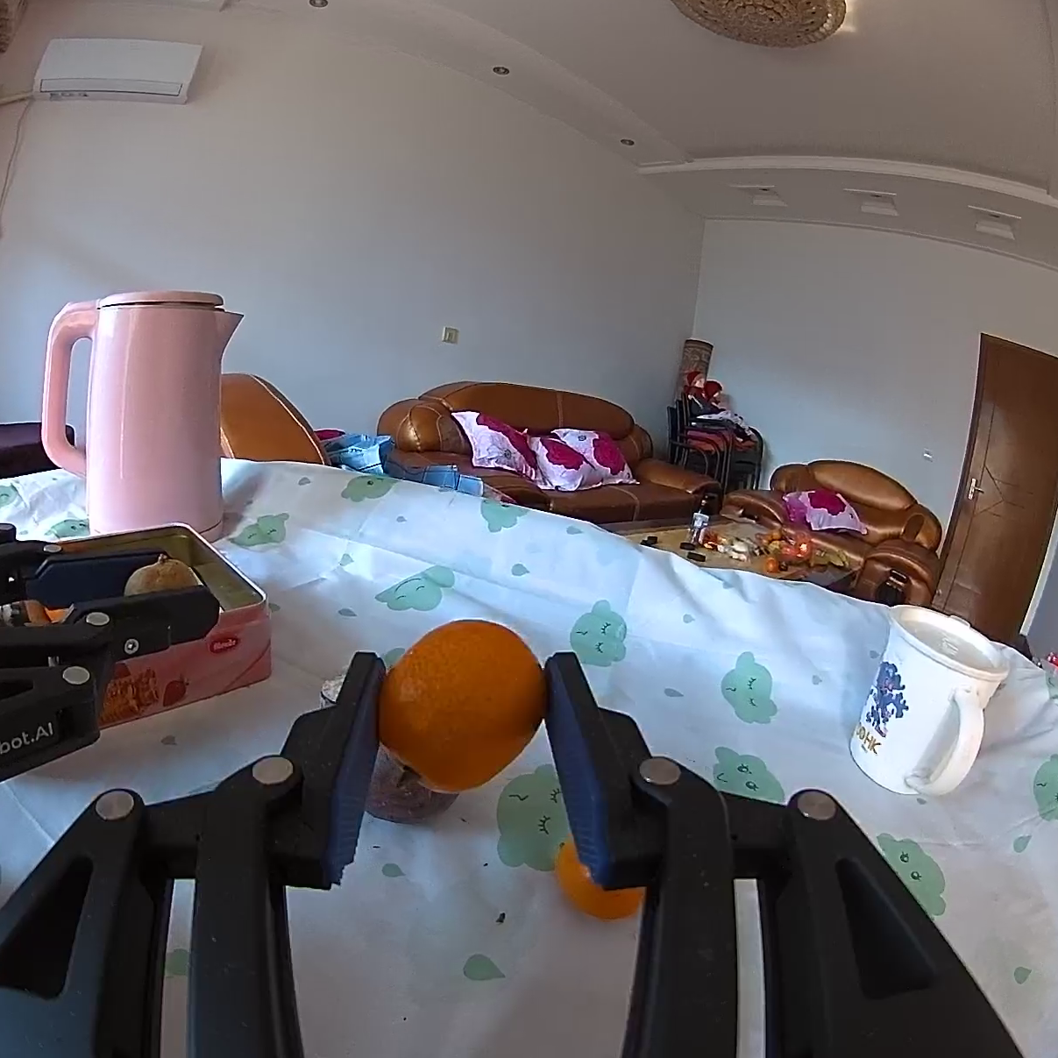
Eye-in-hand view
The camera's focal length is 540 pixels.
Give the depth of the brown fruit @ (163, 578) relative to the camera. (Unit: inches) Estimated at 6.2 in.
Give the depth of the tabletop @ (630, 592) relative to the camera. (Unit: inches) Estimated at 15.8 in.
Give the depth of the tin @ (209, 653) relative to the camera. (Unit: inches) Estimated at 10.0 in.
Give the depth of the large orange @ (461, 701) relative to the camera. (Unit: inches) Estimated at 4.1 in.
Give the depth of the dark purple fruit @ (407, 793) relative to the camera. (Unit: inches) Estimated at 7.4 in.
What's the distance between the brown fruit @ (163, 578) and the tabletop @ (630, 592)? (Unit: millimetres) Roughly 337 mm.
